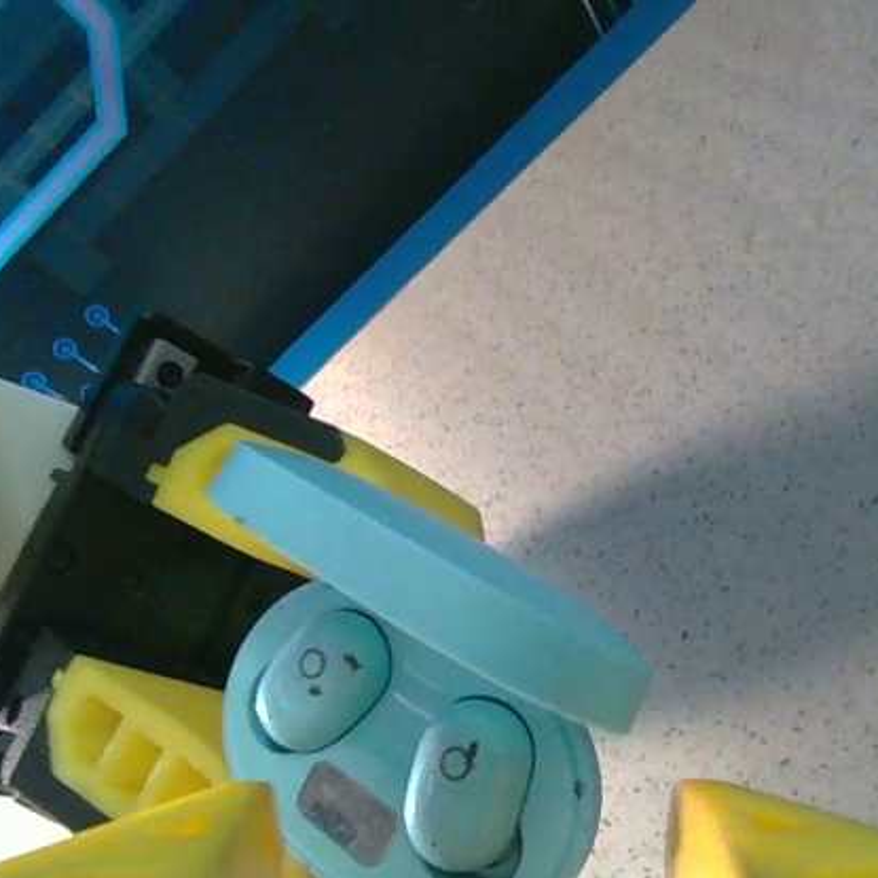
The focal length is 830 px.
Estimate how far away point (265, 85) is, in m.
0.59
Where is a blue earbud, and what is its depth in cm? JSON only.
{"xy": [324, 678], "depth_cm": 11.2}
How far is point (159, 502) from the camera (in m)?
0.15
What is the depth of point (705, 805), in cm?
8.2
